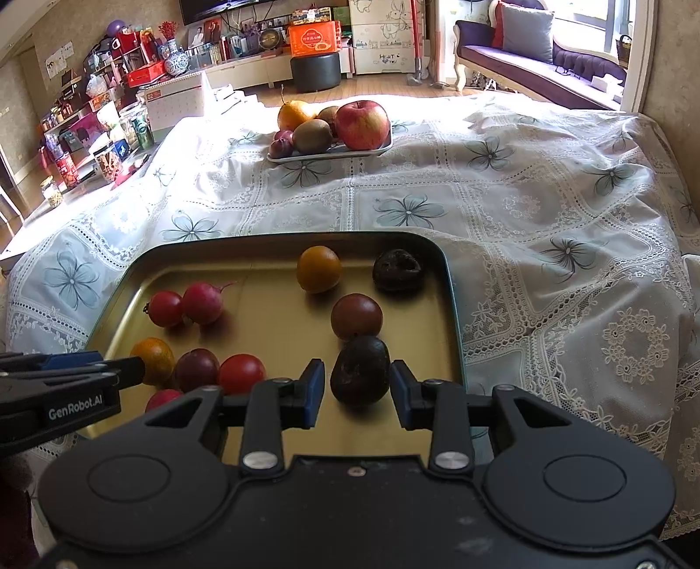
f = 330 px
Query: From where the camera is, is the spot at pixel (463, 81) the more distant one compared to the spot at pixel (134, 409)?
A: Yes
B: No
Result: A
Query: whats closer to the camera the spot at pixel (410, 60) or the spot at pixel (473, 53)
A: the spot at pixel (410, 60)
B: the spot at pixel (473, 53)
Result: B
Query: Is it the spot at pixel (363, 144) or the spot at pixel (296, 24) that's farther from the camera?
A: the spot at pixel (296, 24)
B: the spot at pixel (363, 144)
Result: A
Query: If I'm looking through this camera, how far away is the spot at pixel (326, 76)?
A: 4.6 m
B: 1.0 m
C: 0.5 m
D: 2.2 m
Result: D
